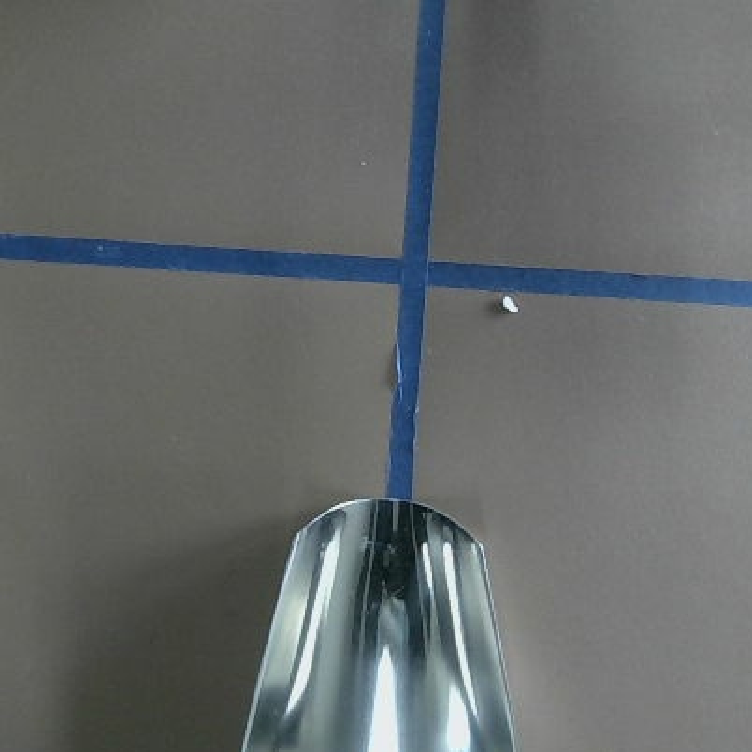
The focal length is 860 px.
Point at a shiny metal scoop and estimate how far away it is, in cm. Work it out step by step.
Position in the image: (376, 751)
Endpoints: (259, 683), (504, 683)
Size in pixels = 504 − 259 = 245 px
Physical size ≈ 9.0 cm
Distance from the camera = focal length × physical size ÷ size in pixels = 860 × 9.0 ÷ 245 = 31.6 cm
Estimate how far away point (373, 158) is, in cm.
33.9
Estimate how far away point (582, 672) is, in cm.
33.8
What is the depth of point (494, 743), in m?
0.315
